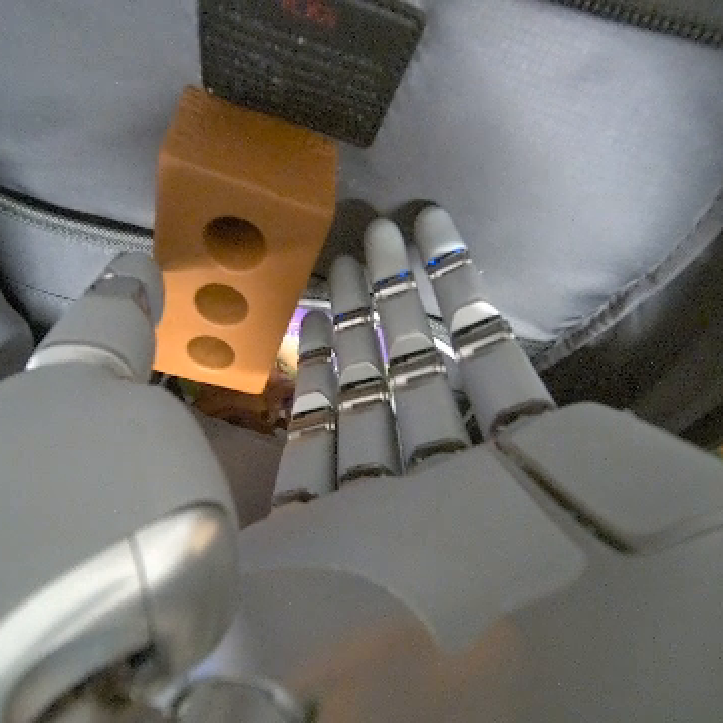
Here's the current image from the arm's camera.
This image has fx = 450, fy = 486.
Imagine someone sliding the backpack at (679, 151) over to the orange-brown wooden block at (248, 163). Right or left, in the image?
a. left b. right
a
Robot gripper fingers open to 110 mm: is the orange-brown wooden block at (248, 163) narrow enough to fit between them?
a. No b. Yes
b
